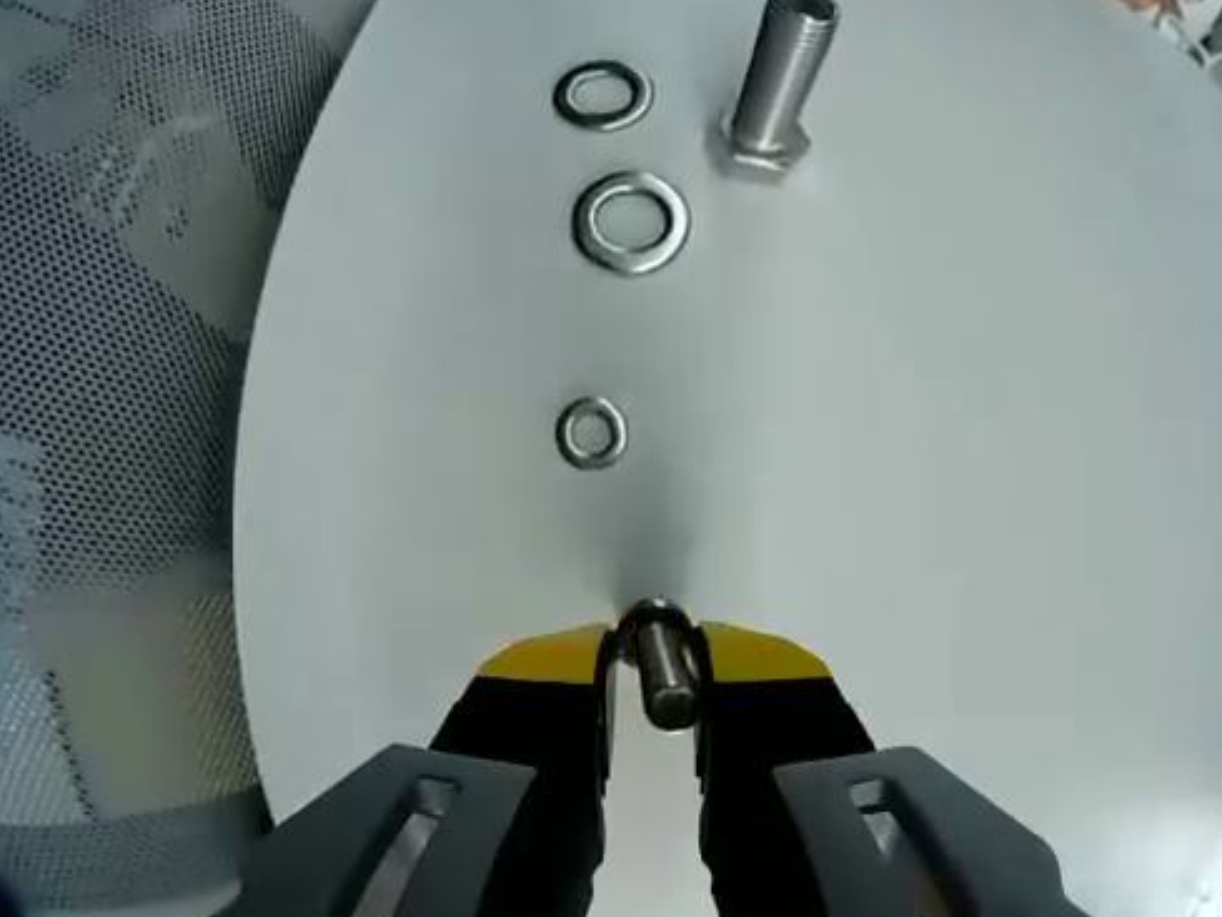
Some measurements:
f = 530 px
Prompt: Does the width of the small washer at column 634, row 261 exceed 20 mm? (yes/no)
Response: yes

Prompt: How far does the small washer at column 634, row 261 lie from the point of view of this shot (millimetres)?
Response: approx. 154 mm

